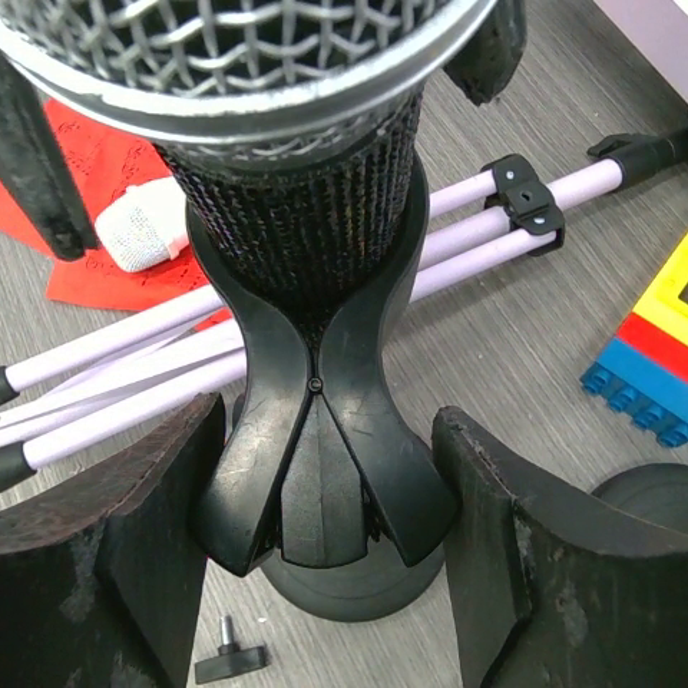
Input: Which side should I shove the white microphone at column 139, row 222 from, right or left, so it slides out of the frame across the closer side edge?
Output: right
Input: Which side of the gripper, right or left, faces away from the white microphone in the camera image?
Output: right
